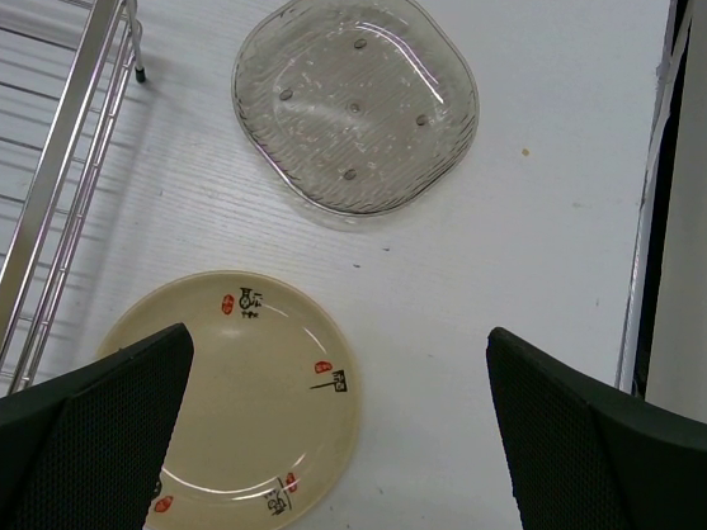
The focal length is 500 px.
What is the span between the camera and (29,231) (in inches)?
7.54

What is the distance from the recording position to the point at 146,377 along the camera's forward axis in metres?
0.117

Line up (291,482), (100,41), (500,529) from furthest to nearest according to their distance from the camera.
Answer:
(500,529), (291,482), (100,41)

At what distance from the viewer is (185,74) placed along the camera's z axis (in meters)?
0.318

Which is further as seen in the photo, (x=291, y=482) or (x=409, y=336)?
(x=409, y=336)

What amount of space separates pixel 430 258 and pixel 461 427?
0.111 metres

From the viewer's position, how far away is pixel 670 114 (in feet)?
1.259

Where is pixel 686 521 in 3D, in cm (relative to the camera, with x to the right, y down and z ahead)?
(4.1, 3.1, 5.8)

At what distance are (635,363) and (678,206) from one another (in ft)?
0.413

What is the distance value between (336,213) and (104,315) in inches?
5.98

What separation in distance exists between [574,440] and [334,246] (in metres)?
0.239

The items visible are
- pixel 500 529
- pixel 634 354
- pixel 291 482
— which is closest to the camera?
pixel 291 482

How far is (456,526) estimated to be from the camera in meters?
0.305

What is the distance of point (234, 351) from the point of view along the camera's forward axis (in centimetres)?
29.6

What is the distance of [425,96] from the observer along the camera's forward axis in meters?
0.334

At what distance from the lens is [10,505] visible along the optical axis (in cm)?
7.1

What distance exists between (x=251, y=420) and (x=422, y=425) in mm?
106

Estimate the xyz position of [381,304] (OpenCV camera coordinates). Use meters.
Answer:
(0.018, 0.026, 0.317)

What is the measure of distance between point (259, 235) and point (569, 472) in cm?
24.9

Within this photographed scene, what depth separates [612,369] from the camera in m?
0.335

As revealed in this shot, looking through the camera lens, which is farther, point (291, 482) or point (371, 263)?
point (371, 263)

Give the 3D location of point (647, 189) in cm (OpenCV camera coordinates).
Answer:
(21.7, -5.6, 36.3)

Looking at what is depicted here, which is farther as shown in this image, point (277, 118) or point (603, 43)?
point (603, 43)
